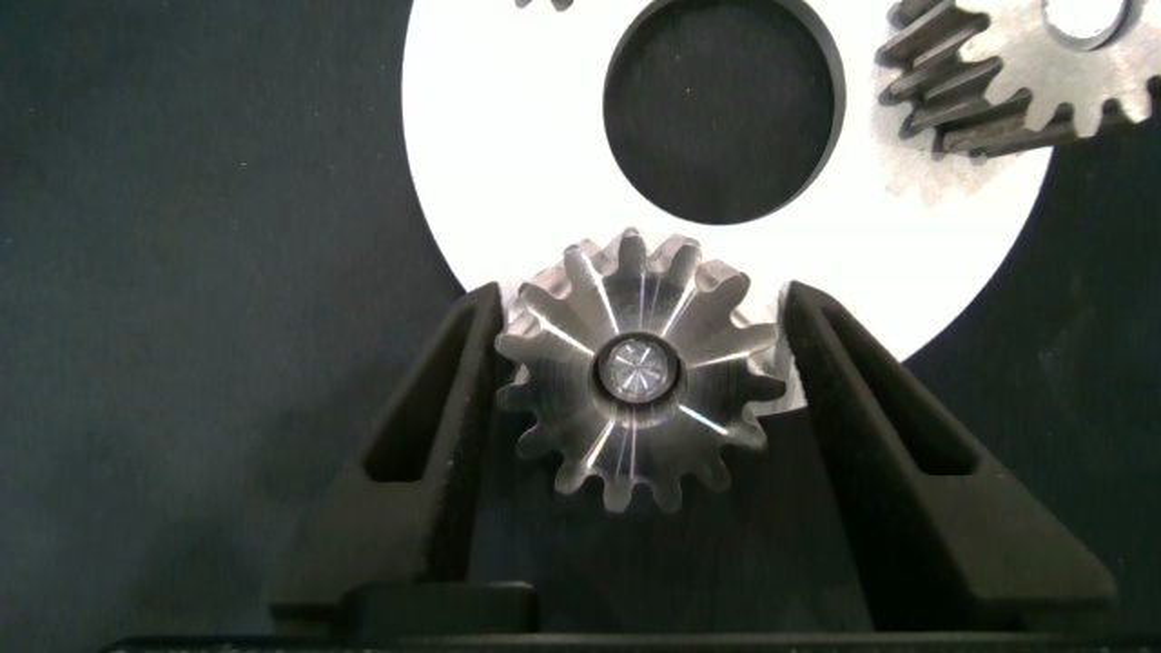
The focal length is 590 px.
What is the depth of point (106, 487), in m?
0.154
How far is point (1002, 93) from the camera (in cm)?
9.4
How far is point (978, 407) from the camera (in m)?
0.136
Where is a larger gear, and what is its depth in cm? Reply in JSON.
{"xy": [646, 389], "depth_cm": 10.5}
